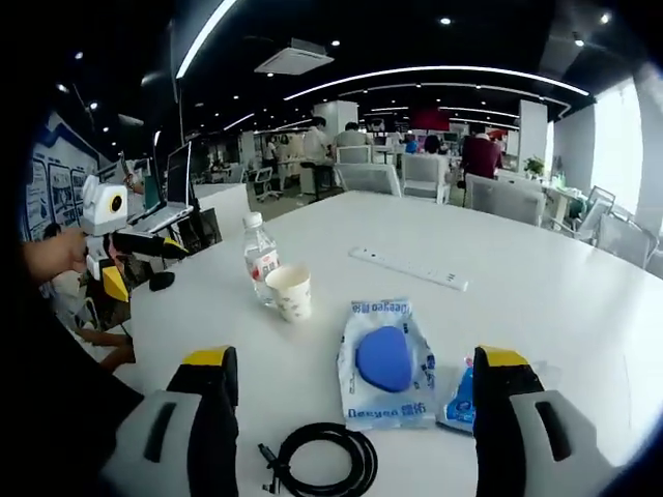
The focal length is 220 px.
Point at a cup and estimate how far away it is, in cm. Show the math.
Pixel: (288, 282)
Opposite edges: (286, 265), (290, 321)
Apparent size = sqrt((290 - 286)^2 + (321 - 265)^2) = 56 px
True size ≈ 9.8 cm
Distance = focal length * true size / apparent size = 220 * 9.8 / 56 = 38.5 cm
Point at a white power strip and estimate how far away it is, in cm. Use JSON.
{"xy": [445, 279], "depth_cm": 45.9}
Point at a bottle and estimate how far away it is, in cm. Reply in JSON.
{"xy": [261, 256], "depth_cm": 35.1}
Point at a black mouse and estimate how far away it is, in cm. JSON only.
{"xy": [162, 280], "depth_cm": 45.5}
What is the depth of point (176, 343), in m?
0.299
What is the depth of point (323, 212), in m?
0.908
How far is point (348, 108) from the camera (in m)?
4.410
